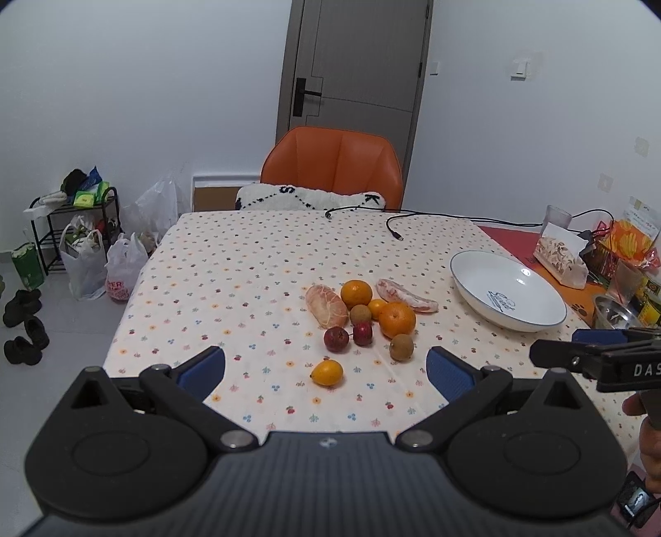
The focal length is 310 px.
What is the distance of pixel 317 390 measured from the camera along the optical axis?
26.6 cm

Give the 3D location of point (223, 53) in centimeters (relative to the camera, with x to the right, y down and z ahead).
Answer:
(-57.8, -122.6, 129.4)

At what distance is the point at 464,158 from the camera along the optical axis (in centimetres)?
137.4

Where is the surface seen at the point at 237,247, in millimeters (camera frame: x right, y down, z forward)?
(-147, -48, 484)

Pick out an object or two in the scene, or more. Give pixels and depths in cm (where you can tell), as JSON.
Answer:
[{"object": "tissue pack", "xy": [560, 258], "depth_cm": 52.5}, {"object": "orange chair", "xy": [333, 169], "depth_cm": 102.8}, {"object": "floral cloth", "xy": [248, 264], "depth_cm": 44.0}, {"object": "black cable", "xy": [395, 234]}, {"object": "small yellow kumquat", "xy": [327, 373], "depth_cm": 26.7}, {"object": "metal bowl", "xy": [614, 316]}]

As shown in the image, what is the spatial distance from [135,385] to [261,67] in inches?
71.04

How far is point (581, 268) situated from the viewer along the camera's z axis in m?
0.499

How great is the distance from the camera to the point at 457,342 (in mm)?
340

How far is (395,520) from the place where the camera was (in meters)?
0.038

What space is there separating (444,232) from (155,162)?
5.380ft

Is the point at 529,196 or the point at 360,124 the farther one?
the point at 360,124

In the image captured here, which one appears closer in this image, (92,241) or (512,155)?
(512,155)

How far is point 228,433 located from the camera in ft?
0.201

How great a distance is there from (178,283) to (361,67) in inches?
67.85

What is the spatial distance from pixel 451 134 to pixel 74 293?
2.297 meters

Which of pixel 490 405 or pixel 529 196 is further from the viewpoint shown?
pixel 529 196

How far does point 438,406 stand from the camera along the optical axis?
0.259 meters

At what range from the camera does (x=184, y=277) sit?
1.281 ft
